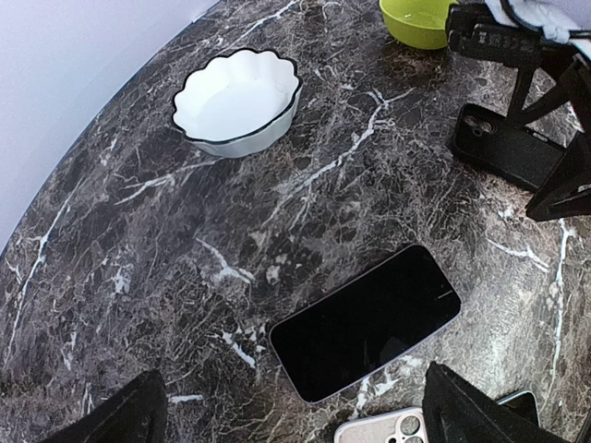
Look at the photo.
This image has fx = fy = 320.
1. If the frame were rotated by two half-turns, where would the phone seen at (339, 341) sit relative to the marble, left or right?
right
2. When laying out callouts, which side of the marble, right or left, is nearer the gripper?
right
